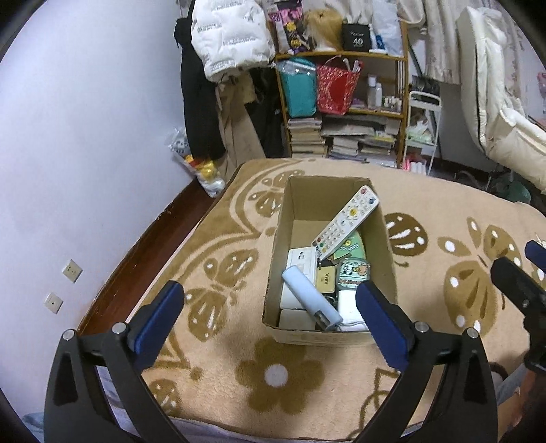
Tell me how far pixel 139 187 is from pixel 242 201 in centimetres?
77.0

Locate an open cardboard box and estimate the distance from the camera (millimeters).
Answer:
(327, 259), 353 millimeters

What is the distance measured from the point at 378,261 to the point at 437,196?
338 millimetres

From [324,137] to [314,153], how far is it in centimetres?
11.4

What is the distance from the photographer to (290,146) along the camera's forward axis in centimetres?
119.1

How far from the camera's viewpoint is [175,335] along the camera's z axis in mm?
299

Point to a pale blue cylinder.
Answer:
(312, 298)

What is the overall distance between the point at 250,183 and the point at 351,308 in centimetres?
43.2

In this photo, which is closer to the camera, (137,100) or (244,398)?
(244,398)

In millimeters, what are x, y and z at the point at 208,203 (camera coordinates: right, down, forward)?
(-395, -119, 1315)

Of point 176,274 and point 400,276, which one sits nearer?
point 400,276

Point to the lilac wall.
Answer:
(85, 153)

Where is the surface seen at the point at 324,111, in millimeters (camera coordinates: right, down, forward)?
(274, -563, 938)

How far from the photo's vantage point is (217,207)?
537 mm

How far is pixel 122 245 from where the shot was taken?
36.09 inches

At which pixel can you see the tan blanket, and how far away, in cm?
(239,368), 24.5 cm

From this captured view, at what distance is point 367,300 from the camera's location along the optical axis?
3.59 inches

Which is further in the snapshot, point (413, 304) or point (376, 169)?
point (376, 169)

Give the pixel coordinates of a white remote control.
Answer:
[346, 222]

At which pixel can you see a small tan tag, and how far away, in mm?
(325, 281), 303 mm

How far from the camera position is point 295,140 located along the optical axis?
1.148 m

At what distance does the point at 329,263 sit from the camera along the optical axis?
33.1 cm

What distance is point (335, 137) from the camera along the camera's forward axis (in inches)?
43.01
